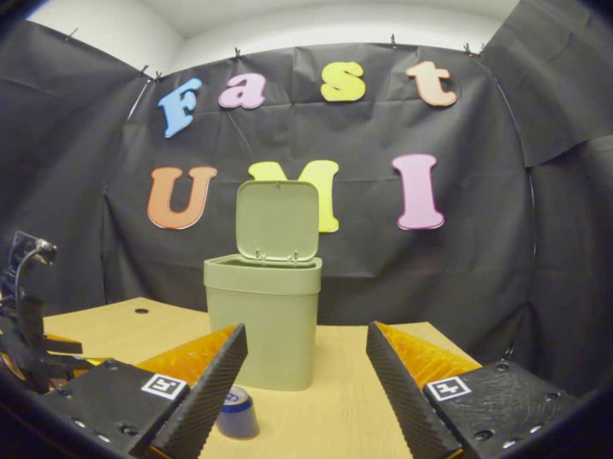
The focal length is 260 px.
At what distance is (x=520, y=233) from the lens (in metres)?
0.665

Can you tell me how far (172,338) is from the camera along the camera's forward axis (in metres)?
0.593

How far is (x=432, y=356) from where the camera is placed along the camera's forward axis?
9.7cm

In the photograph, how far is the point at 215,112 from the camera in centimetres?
98.8

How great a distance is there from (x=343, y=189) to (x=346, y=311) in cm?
49.7

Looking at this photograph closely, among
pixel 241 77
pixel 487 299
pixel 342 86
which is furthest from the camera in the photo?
pixel 241 77

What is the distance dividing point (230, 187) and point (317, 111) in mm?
513

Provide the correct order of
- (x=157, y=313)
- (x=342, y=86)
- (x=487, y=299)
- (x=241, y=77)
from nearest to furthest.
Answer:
(x=487, y=299) → (x=157, y=313) → (x=342, y=86) → (x=241, y=77)

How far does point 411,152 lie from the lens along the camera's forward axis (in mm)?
819

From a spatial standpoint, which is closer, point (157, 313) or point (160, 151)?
point (157, 313)

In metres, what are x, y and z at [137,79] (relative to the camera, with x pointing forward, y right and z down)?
(0.930, -0.998, -0.966)

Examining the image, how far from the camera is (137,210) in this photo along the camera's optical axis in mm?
926

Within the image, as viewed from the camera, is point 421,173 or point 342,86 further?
point 342,86

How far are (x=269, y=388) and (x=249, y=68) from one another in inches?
57.11

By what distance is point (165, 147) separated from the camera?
3.220 feet

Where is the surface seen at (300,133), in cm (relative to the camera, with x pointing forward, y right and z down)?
(95.1, -2.5, -44.1)

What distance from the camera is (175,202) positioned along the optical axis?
0.941 m

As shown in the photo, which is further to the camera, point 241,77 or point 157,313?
point 241,77

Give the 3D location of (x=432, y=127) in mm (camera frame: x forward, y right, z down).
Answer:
(796, 484, -439)

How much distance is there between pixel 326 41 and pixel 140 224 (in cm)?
140.4

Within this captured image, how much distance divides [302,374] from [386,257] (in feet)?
1.785

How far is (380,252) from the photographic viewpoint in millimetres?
825

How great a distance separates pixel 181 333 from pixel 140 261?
484 mm
